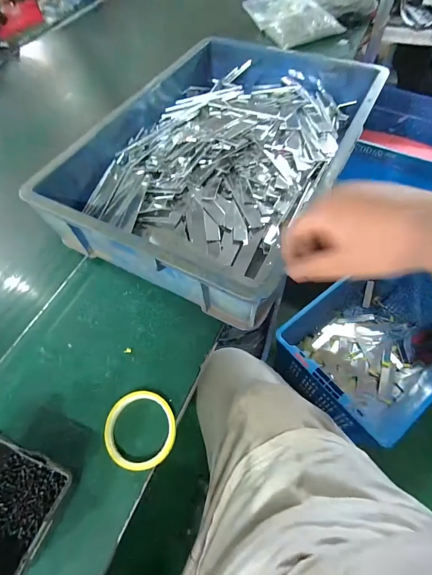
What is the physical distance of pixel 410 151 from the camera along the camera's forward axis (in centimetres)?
122.3

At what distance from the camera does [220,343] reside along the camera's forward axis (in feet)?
4.185

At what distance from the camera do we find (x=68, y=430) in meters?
0.411

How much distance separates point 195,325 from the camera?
18.67 inches

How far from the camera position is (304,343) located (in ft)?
3.938

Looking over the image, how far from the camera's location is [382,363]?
1129 millimetres

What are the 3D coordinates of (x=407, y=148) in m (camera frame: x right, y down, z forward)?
(0.781, -0.567, 1.235)

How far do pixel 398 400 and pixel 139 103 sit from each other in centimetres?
117.2

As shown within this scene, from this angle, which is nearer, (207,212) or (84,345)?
(84,345)

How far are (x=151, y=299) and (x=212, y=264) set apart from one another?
4.70 inches

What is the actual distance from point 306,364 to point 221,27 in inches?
51.29

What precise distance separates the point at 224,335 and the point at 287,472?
2.691ft

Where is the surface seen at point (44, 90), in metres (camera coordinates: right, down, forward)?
(-0.586, -0.672, 1.034)

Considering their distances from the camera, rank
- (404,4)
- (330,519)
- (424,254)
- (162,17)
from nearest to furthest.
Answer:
(424,254) → (330,519) → (404,4) → (162,17)

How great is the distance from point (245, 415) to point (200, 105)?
605 millimetres

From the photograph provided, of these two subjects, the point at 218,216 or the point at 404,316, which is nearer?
the point at 218,216

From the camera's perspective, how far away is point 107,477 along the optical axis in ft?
1.231

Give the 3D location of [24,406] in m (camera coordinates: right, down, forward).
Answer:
(-0.274, 0.170, 0.433)

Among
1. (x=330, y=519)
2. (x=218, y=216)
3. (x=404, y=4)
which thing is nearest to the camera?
(x=330, y=519)

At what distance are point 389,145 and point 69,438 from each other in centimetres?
149.7

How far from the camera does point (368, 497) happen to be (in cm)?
41.4

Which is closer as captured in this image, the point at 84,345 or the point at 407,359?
the point at 84,345

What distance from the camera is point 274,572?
12.42 inches
